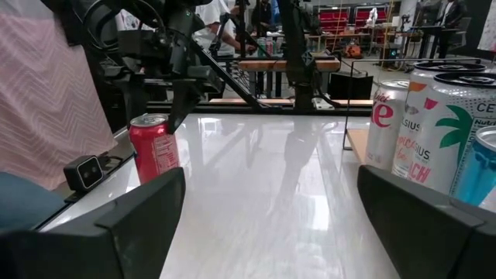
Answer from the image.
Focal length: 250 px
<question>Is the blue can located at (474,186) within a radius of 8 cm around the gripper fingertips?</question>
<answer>nope</answer>
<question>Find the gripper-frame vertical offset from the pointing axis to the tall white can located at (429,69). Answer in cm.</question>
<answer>3.6 cm up</answer>
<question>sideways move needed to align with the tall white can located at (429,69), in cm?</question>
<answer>15.8 cm to the right</answer>
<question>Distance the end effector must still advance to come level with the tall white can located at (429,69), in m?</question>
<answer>0.143 m</answer>
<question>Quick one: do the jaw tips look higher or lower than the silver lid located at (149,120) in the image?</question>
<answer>lower</answer>
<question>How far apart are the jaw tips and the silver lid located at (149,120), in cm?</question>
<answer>29.9 cm</answer>
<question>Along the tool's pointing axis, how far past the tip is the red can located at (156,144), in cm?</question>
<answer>22.9 cm</answer>
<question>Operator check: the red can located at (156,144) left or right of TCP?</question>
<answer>left</answer>
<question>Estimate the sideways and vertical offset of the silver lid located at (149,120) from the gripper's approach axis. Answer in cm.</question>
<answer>15.3 cm to the left; 4.6 cm down</answer>
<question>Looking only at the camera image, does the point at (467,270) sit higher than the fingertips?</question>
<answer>nope</answer>
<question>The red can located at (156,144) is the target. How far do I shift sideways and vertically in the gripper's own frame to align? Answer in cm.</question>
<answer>13.8 cm to the left; 7.4 cm down</answer>
